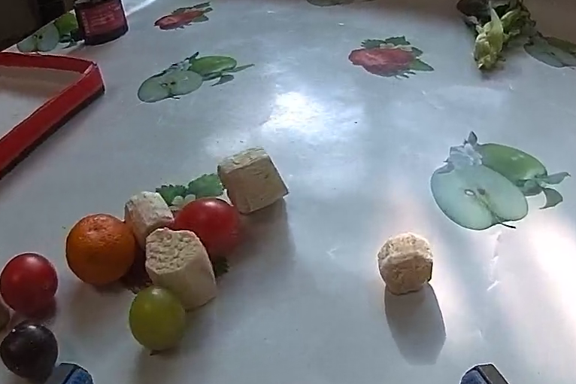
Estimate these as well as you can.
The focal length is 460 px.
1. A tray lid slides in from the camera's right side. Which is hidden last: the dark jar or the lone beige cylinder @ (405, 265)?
The dark jar.
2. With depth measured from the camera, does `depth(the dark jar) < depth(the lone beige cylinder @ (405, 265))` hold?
No.
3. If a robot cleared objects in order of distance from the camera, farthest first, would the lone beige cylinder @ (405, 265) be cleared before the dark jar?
No.
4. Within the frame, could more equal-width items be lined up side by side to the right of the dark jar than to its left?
Yes.
